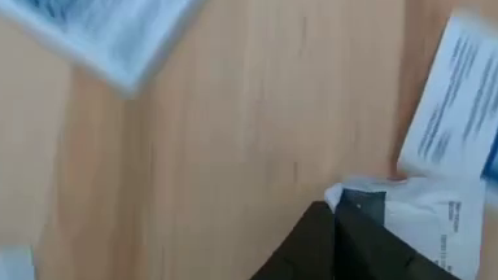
[request] the camera and pixel column 474, row 25 less than 2 in apart?
[reply] No
[request] What's the distance between pixel column 476, row 109 and the crumpled white packet at column 436, row 224? Answer in inches.
[reply] It comes to 1.5 in.
[request] How far do you reckon pixel column 29, row 222 is from pixel column 488, row 257? Answer in inches.
[reply] About 5.0 in.
[request] am i right that pixel column 29, row 222 is further from camera than pixel column 380, row 232
[reply] Yes
